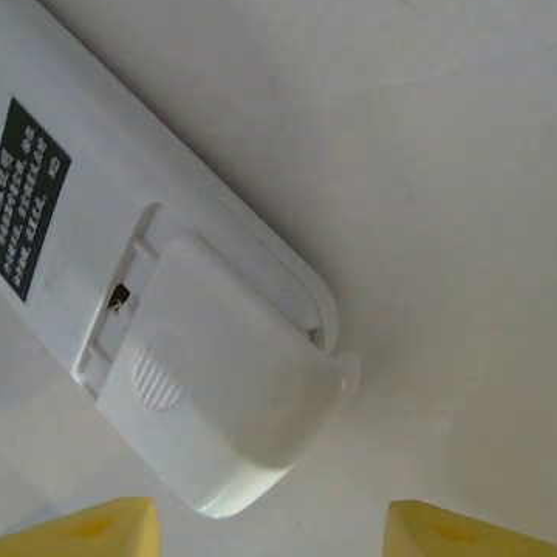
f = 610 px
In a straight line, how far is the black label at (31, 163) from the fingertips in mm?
74 millimeters
